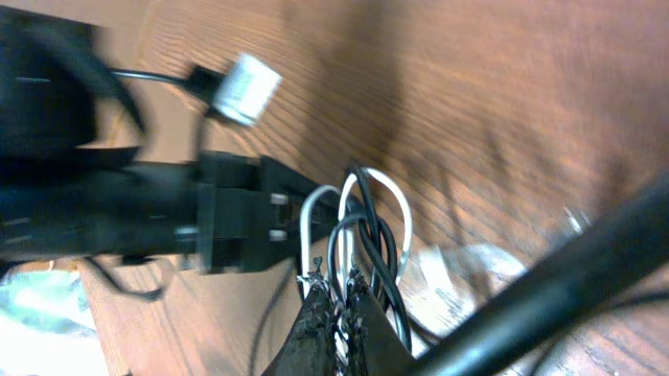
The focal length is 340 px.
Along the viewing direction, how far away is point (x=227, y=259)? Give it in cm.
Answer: Approximately 17.1 centimeters
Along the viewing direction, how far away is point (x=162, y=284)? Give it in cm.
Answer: Approximately 44.7 centimeters
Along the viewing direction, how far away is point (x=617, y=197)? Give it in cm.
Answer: Approximately 15.4 centimeters
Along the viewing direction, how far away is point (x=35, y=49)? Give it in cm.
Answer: Approximately 13.3 centimeters
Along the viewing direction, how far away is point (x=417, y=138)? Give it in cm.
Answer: Approximately 22.3 centimeters
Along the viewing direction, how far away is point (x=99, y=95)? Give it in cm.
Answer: Approximately 15.7 centimeters
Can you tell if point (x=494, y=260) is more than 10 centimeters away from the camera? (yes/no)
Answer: Yes
